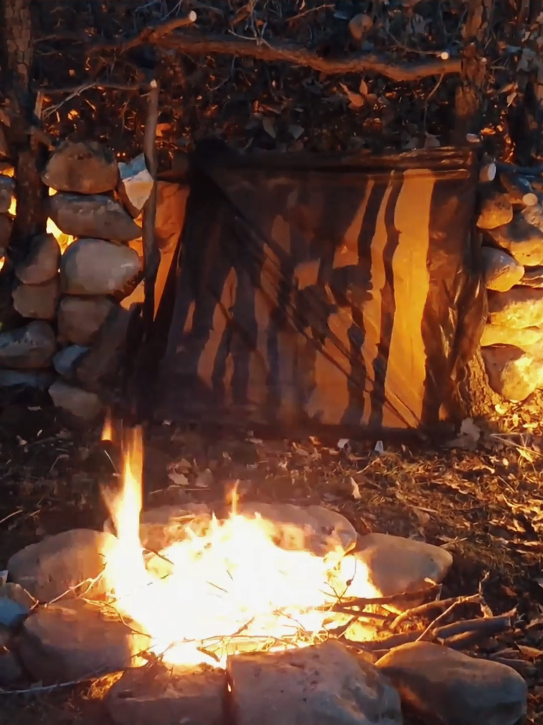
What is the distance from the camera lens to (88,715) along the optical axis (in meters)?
2.20

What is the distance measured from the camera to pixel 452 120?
14.9 ft

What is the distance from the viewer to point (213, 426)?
3.94 metres

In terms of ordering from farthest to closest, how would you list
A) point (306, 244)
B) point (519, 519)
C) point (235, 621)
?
point (306, 244) > point (519, 519) > point (235, 621)

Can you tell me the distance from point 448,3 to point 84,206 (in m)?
2.54

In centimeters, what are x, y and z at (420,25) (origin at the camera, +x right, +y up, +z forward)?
(87, 196, 475)

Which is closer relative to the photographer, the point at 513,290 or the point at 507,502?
the point at 507,502

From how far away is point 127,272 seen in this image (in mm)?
3996

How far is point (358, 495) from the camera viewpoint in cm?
347

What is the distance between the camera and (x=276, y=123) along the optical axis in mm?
4625

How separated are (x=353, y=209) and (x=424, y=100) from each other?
1.12 meters

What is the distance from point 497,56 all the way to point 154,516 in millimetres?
3300

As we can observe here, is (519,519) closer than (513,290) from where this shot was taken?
Yes

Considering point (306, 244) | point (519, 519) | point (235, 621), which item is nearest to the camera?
point (235, 621)

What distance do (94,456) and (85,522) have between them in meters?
0.55

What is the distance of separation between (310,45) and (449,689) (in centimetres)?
326

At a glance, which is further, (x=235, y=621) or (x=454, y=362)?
(x=454, y=362)

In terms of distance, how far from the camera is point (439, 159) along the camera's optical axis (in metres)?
3.91

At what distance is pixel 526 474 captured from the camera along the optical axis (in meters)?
3.77

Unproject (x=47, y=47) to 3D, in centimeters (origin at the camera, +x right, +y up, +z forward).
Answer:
(-116, 163, 424)

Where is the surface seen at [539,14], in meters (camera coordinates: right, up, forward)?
(1.54, 1.99, 4.68)

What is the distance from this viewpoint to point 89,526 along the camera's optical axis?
3.14m

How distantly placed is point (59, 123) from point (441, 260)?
85.0 inches
